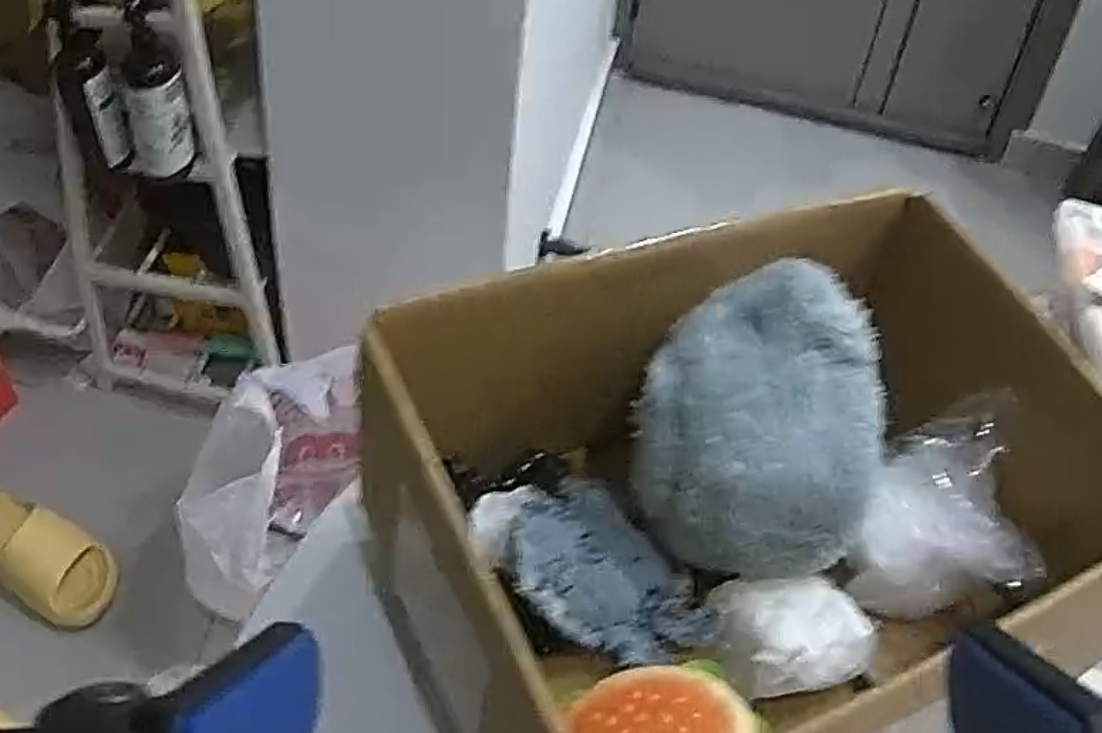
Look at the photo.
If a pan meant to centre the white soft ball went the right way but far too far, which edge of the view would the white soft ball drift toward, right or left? left
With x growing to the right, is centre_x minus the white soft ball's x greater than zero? no
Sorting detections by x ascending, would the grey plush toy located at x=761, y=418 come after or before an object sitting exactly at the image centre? after
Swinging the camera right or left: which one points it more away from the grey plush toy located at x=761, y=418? left
